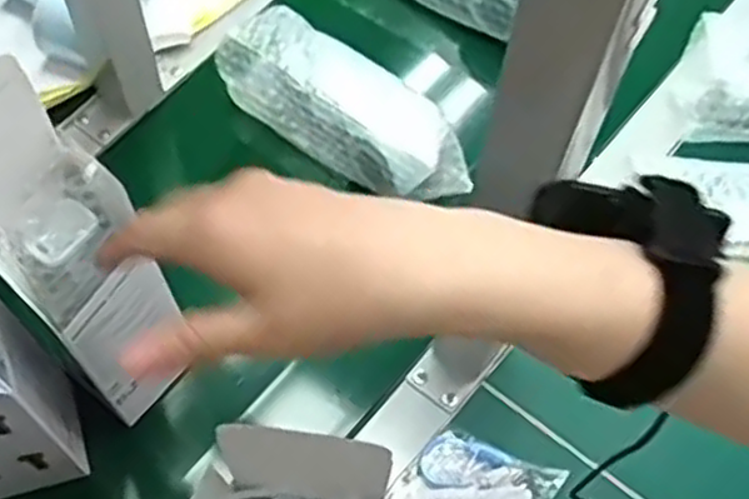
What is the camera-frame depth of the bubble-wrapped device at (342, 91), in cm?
65.5
